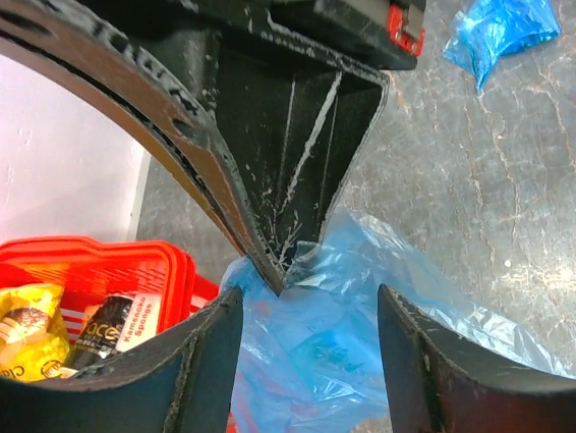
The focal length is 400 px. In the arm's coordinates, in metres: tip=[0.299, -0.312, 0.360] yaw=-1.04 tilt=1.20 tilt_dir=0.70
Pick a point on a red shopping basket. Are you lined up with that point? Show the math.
Red shopping basket: pixel (92, 270)
Where the gripper would land if lowered straight down: (309, 298)
Gap right in the picture: about -0.286 m
Gap up in the picture: about 0.066 m
Picture right, in the arm's axes = (cos(yaw), sin(yaw)) = (cos(-1.04), sin(-1.04)) = (0.506, -0.862)
Picture up, in the arm's axes = (-sin(yaw), cos(yaw)) = (0.862, 0.506)
Move = gap right * picture right + gap up * picture up = -0.286 * (0.506, -0.862) + 0.066 * (0.862, 0.506) = (-0.088, 0.280) m
New position = tip + move = (0.299, -0.312) + (-0.088, 0.280) = (0.211, -0.032) m
Distance to move = sqrt((-0.088)^2 + 0.280^2) = 0.294 m
Lined up (within 0.02 m)? 0.294 >= 0.02, so no
